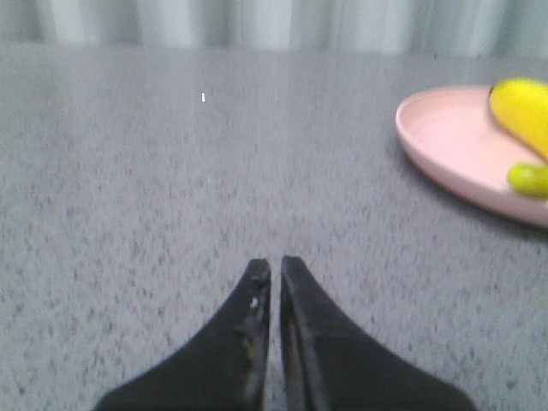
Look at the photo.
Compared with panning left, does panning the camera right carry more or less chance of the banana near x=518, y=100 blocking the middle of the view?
More
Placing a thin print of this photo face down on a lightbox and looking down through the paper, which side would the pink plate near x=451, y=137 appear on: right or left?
Left
